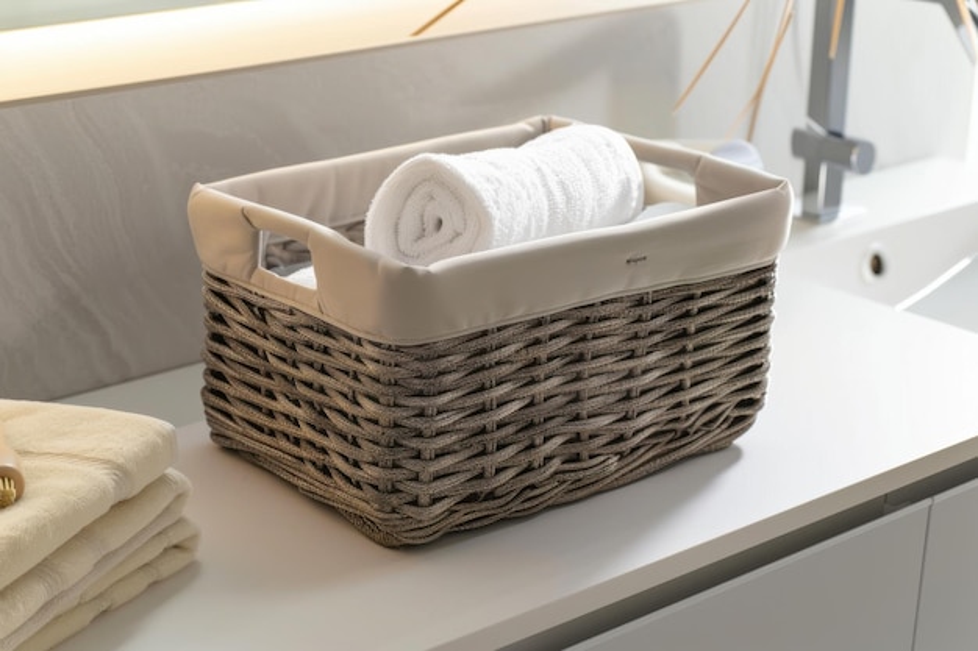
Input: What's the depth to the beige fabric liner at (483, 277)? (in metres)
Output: 1.23 meters
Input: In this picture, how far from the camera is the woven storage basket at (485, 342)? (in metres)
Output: 1.25 meters
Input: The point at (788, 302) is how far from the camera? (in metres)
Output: 1.68 meters
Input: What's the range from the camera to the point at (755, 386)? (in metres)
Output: 1.40 meters
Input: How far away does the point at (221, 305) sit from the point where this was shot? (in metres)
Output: 1.36 meters
